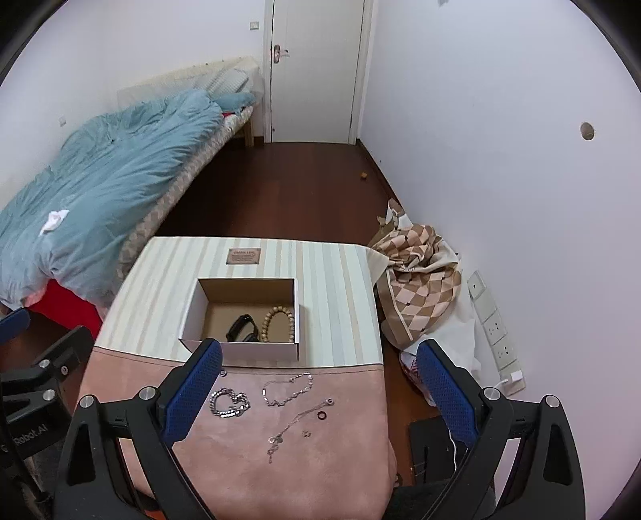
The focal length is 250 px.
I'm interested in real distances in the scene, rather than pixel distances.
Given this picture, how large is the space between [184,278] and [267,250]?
198mm

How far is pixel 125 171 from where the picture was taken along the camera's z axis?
0.572 meters

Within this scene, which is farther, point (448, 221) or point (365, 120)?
point (365, 120)

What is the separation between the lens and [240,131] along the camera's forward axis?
210.2cm

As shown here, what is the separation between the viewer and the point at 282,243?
56.9cm

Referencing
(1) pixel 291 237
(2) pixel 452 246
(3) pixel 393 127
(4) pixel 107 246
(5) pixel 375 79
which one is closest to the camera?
(4) pixel 107 246

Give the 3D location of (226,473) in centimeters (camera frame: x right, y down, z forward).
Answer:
(-13.3, 28.9, 24.7)

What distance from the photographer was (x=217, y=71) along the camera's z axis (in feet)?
4.950

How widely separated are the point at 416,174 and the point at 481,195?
0.561 m

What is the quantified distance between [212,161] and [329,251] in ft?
6.298

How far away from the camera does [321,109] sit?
2012 millimetres

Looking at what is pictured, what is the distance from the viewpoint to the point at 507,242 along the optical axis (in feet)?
1.913

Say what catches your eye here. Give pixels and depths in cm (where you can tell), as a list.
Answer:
- wooden bead bracelet [281, 322]
- chunky silver chain [230, 404]
- open white cardboard box [192, 316]: 36.4 cm
- fine necklace [288, 427]
- thin silver bracelet [287, 390]
- black ring [321, 416]

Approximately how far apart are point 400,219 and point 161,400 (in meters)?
1.097

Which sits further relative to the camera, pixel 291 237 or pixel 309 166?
pixel 309 166

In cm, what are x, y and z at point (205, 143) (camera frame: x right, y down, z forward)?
(-57.2, -65.4, 103.5)

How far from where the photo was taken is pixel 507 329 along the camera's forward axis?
0.574m

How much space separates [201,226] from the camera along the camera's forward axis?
129.1 centimetres
